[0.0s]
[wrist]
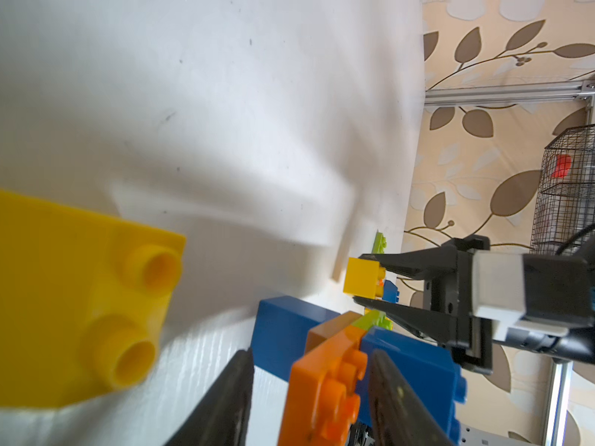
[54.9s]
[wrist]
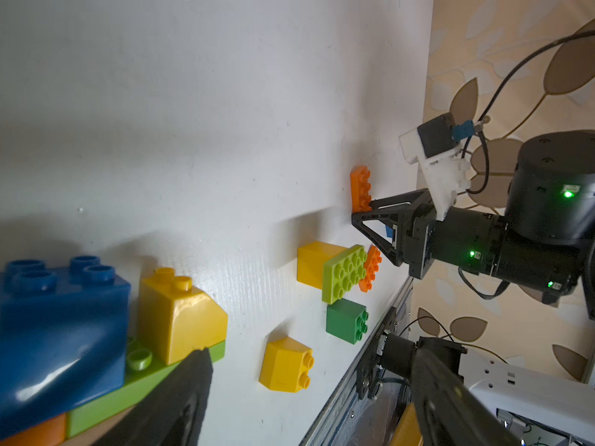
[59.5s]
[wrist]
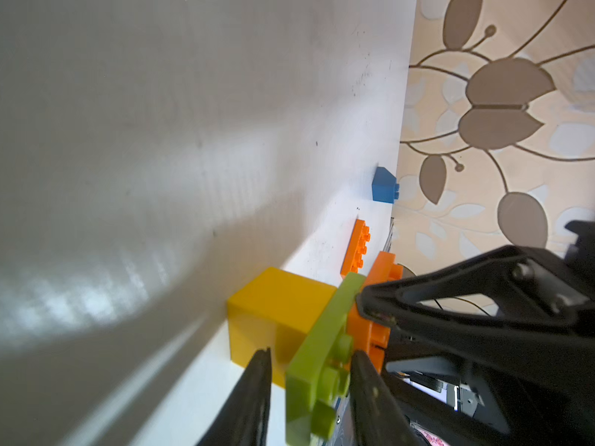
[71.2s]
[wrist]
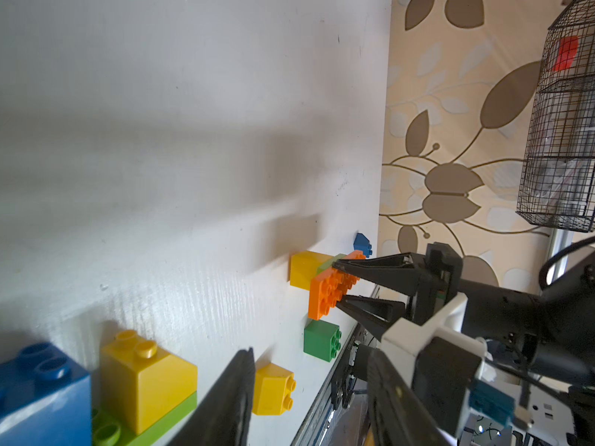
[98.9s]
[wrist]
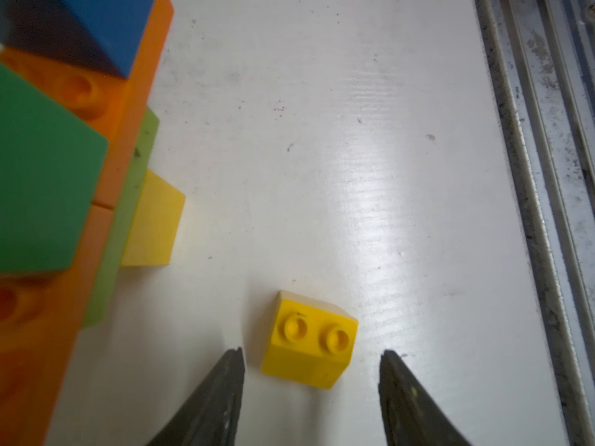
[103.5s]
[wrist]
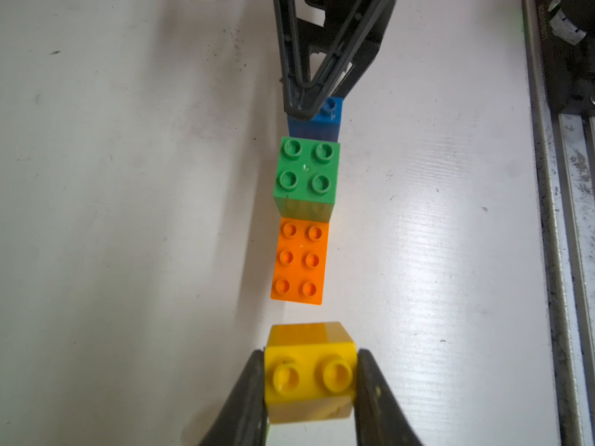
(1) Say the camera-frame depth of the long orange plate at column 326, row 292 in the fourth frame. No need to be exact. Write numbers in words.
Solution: two hundred thirty-six millimetres
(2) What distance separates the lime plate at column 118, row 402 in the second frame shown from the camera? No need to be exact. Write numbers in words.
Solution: ninety-eight millimetres
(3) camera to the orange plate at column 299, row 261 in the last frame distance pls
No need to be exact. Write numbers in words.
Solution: one hundred fifty-one millimetres
